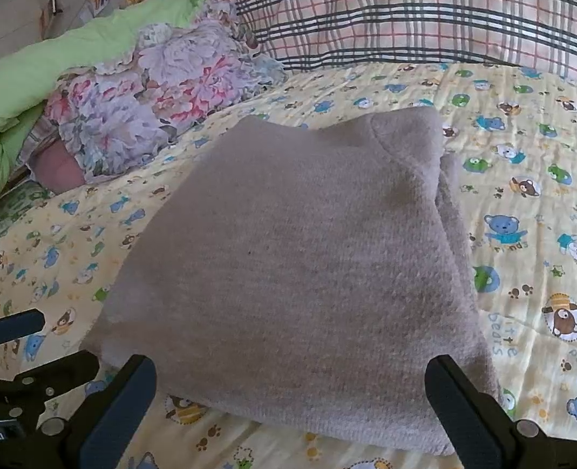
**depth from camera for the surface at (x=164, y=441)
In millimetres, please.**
Roughly 149 millimetres

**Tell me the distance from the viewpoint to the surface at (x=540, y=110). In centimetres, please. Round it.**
Roughly 29 centimetres

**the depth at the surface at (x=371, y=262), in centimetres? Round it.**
Roughly 15 centimetres

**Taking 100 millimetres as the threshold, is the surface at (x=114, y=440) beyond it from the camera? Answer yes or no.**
No

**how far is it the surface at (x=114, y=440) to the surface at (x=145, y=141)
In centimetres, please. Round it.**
Roughly 57 centimetres

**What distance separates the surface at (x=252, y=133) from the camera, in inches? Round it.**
Roughly 13 inches

